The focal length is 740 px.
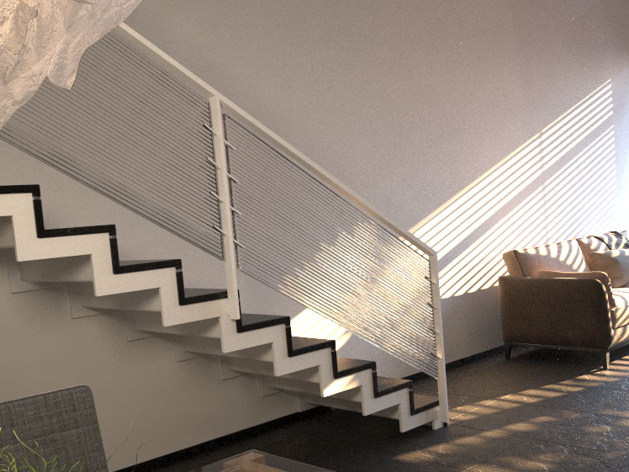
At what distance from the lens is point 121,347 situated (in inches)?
157

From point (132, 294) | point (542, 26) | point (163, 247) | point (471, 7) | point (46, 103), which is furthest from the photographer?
point (542, 26)

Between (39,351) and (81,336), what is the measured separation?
0.23 metres

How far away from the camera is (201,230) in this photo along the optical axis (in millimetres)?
3234

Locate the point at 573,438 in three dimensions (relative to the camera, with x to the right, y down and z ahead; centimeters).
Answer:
(141, 110, 401)

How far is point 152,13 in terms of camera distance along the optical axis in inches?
166

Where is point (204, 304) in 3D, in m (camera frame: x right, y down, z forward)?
(-0.49, 0.31, 3.29)

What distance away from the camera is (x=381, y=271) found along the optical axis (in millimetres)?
4022

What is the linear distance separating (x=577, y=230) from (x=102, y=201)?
5.14 meters

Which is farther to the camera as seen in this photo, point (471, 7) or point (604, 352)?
point (471, 7)

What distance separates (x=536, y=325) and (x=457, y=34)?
8.00 feet

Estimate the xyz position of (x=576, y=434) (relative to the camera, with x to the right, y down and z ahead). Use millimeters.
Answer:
(1450, 1098, 4073)

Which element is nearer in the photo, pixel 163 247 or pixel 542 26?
pixel 163 247

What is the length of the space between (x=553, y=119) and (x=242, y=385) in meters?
4.34

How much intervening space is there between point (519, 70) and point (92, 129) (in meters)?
4.88

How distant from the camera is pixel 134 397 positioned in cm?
403

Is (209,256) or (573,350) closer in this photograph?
(209,256)

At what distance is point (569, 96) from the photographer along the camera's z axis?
24.4 feet

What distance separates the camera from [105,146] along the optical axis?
294cm

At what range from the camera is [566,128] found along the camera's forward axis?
7.37m

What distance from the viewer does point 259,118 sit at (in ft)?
15.5

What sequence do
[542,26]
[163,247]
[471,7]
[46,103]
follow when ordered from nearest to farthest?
[46,103] < [163,247] < [471,7] < [542,26]

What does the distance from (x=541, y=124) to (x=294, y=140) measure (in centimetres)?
315
